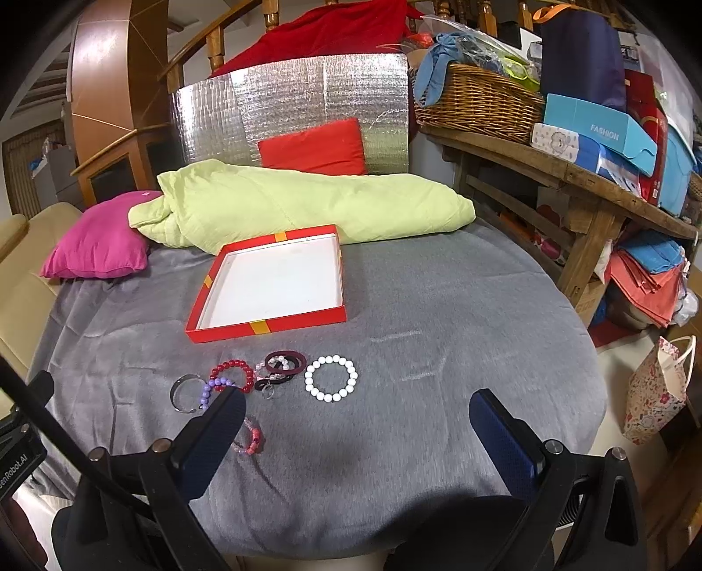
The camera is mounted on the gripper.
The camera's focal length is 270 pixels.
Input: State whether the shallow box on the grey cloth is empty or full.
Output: It is empty.
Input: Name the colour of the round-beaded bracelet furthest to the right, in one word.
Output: White
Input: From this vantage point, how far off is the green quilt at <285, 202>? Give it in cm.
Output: about 54.6 cm
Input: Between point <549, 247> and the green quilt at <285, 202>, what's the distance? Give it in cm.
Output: about 81.3 cm
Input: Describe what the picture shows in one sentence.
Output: Two dark gripper jaws reach over a grey cloth-covered surface with several bracelets and a shallow red-rimmed box, with cushions, a light green bundle and a cluttered wooden table behind.
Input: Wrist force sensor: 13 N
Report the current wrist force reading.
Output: 13 N
